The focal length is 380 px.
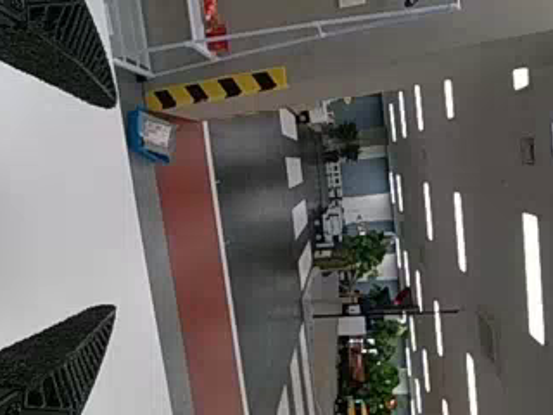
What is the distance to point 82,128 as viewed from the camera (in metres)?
0.369

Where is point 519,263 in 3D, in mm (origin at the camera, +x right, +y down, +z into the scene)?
(2573, 597, 4019)

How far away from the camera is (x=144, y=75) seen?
77.24 inches

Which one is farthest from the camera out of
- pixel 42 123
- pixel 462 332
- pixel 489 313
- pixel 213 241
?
pixel 462 332

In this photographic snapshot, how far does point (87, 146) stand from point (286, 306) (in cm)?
513.5

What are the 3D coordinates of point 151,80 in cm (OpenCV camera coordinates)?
(-69.0, -69.9, 202.9)

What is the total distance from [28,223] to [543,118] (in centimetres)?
388.2

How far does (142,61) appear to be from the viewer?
191.7cm

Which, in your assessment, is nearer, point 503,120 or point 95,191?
point 95,191

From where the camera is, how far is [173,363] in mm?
2202

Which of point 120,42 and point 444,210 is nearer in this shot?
point 120,42

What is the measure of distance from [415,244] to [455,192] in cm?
344.5

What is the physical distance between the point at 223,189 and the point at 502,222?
3.249m

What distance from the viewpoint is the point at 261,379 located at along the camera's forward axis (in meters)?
3.823

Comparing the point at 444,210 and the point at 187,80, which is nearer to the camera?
the point at 187,80

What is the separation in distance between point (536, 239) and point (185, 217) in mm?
3219

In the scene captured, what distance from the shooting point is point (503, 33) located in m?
1.690

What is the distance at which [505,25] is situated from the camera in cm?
168.6

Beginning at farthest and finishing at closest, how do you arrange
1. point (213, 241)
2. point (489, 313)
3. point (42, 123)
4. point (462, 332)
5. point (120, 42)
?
point (462, 332) > point (489, 313) > point (213, 241) > point (120, 42) > point (42, 123)

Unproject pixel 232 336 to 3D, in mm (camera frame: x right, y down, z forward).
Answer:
(-377, 1093, 3167)

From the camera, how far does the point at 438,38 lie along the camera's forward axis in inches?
68.71

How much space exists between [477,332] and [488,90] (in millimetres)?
3562

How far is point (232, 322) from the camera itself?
319.4 cm
